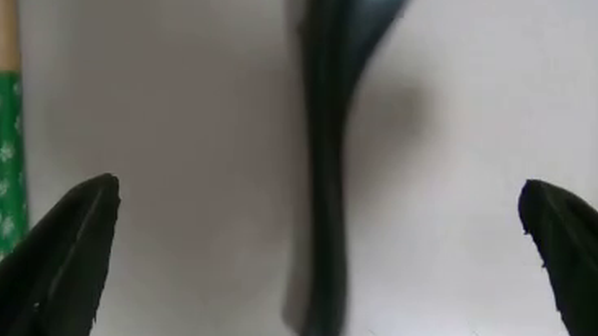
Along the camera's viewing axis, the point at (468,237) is 19.7 cm out.
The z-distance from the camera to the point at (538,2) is 19.7 cm.
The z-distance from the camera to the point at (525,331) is 19.8 cm.
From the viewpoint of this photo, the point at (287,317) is 18.5 cm away.
